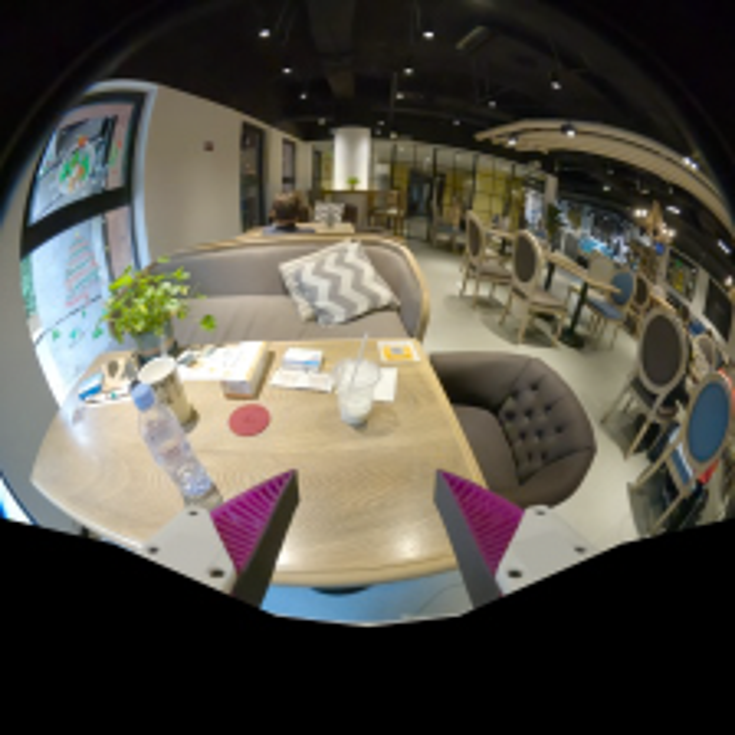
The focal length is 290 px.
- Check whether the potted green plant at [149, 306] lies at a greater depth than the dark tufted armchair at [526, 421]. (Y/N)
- N
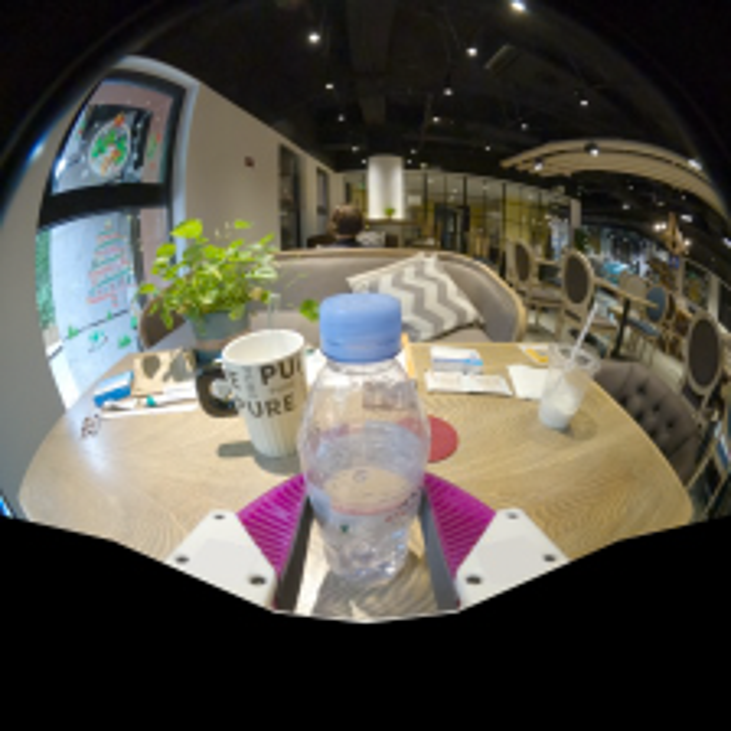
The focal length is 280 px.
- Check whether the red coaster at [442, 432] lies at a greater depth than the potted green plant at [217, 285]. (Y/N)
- N
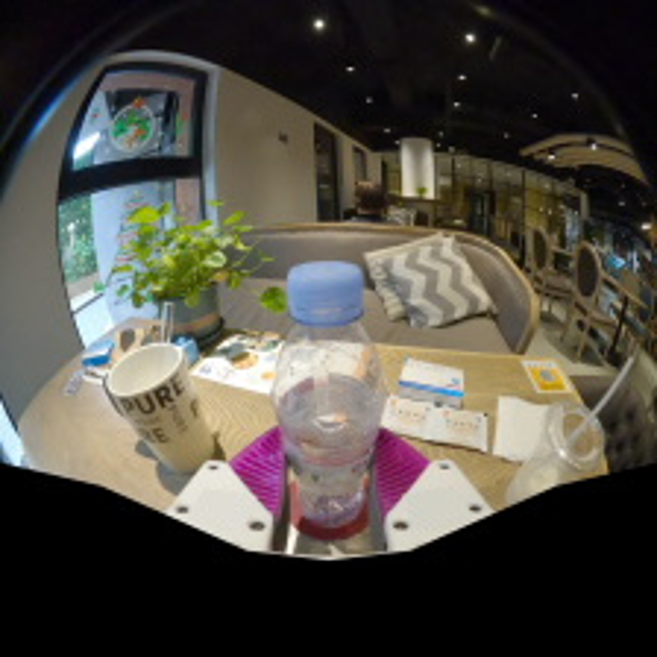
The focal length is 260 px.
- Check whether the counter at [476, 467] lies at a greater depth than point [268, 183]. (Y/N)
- N
